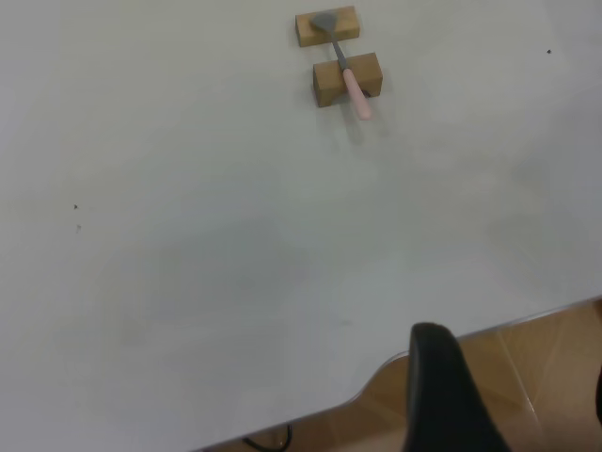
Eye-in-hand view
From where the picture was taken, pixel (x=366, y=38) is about 57.3 cm away.
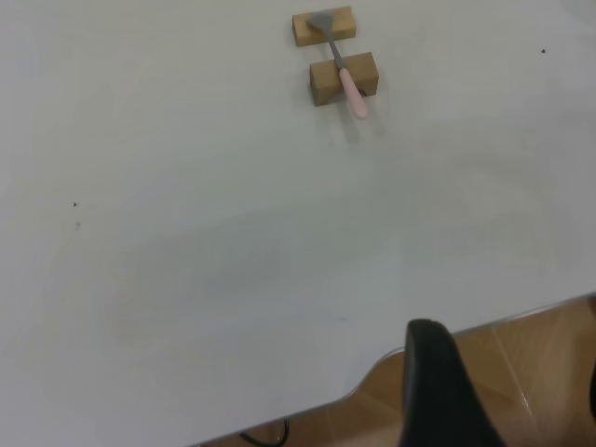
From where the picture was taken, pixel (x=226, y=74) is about 55.9 cm away.
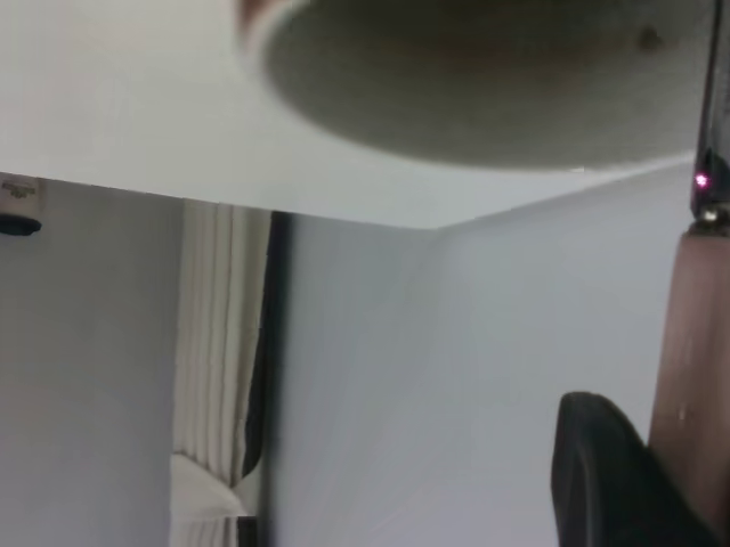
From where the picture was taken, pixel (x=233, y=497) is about 105.4 cm away.
